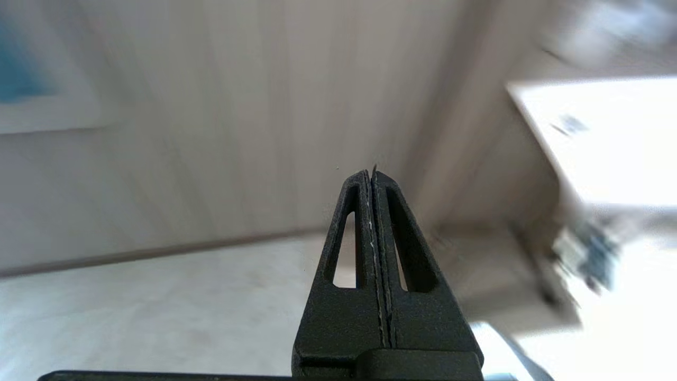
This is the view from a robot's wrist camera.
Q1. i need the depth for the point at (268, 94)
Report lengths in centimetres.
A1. 67.8 cm

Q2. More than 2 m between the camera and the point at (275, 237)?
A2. no

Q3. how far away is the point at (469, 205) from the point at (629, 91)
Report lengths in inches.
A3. 25.4 in

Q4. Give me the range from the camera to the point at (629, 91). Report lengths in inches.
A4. 21.1 in

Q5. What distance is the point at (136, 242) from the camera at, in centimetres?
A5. 101.0 cm

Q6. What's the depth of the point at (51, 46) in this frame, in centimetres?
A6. 51.0 cm

